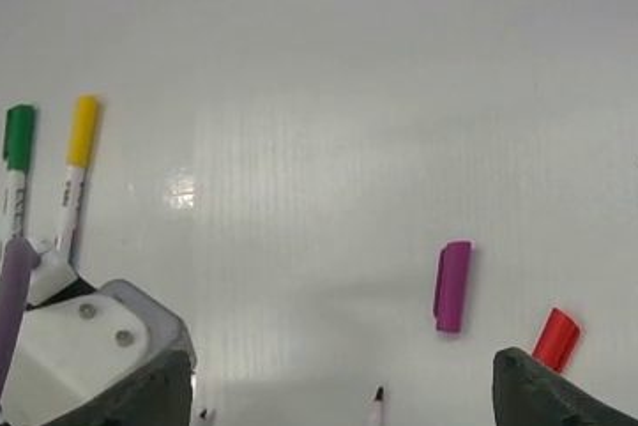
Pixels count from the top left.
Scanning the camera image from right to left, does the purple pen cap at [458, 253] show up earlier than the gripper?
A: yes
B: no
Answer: A
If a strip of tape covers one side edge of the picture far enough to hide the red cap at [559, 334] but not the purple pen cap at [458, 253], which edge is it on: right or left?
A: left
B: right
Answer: B
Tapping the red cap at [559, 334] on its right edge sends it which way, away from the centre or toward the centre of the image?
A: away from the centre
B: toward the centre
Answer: B
